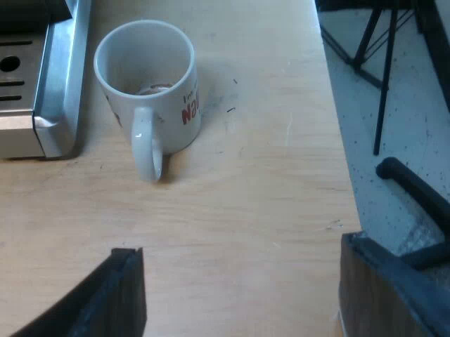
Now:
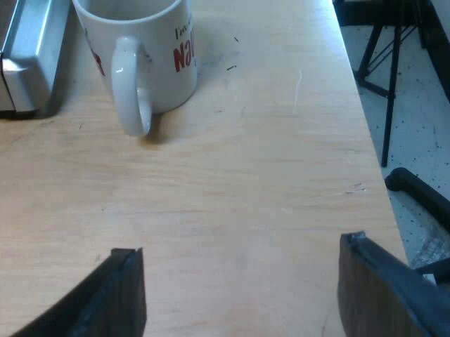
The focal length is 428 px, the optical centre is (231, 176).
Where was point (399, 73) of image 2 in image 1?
[394, 60]
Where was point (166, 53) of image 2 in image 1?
[175, 113]
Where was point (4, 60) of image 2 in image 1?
[36, 118]
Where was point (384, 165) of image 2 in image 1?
[375, 153]
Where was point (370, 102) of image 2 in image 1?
[365, 88]
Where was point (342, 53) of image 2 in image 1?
[328, 94]
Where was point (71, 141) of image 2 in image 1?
[94, 181]
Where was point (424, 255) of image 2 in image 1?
[410, 241]
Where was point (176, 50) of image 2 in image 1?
[184, 110]
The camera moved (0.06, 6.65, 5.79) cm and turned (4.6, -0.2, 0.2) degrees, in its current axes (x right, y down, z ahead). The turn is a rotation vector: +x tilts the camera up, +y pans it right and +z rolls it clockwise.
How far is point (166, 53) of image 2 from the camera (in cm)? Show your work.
Same point in image 1: (175, 113)
Lens distortion: small
With the camera's turn undone = (175, 113) rotated by (-4.6, 0.2, -0.2) degrees = (177, 148)
Disparity in y = 148 - 53 = 95 px
Pixels from centre = 148 - 176 = -28 px
Depth = (focal length * move down - pixels from centre * move ahead) / disparity = (428 * 6.65 - (-28) * 5.79) / 95 = (2846.2 - (-162.12)) / 95 = 3008.32 / 95 = 31.7 cm
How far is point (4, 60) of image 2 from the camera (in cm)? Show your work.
Same point in image 1: (36, 118)
Lens distortion: small
With the camera's turn undone = (36, 118) rotated by (-4.6, 0.2, -0.2) degrees = (39, 153)
Disparity in y = 153 - 60 = 93 px
Pixels from centre = 153 - 176 = -23 px
Depth = (focal length * move down - pixels from centre * move ahead) / disparity = (428 * 6.65 - (-23) * 5.79) / 93 = (2846.2 - (-133.17)) / 93 = 2979.37 / 93 = 32.0 cm
